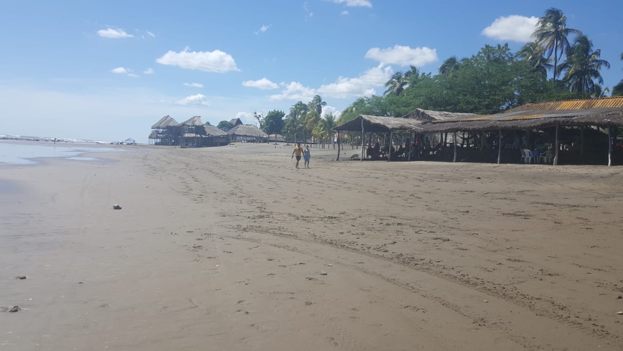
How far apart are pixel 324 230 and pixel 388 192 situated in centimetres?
472

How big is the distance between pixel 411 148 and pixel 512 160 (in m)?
5.81

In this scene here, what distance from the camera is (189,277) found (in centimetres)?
460

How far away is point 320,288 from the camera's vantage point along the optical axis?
4.27 metres

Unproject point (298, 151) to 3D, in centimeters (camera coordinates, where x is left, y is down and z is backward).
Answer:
(62, -109, -1998)

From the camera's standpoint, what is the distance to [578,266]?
4.79 metres

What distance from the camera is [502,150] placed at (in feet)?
71.6

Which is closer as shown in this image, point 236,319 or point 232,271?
point 236,319

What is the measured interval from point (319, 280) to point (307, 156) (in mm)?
15396

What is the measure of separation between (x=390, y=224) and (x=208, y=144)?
58.0m

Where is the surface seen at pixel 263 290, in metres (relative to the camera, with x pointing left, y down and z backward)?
(0.47, 1.12, -4.21)

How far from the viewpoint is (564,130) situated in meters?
21.5

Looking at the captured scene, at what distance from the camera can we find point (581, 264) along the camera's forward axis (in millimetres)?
4859

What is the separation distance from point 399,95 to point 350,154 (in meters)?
20.5

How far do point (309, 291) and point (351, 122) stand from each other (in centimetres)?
2159

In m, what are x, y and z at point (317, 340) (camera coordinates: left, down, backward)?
(-0.05, 1.23, -3.21)

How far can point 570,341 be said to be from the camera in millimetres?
3139

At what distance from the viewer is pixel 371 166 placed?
20672mm

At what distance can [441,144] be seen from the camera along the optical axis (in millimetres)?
25312

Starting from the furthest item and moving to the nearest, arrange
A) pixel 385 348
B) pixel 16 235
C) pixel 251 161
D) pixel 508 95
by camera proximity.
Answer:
1. pixel 508 95
2. pixel 251 161
3. pixel 16 235
4. pixel 385 348

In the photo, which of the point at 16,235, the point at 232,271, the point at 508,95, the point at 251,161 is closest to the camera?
the point at 232,271

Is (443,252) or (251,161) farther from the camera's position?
(251,161)
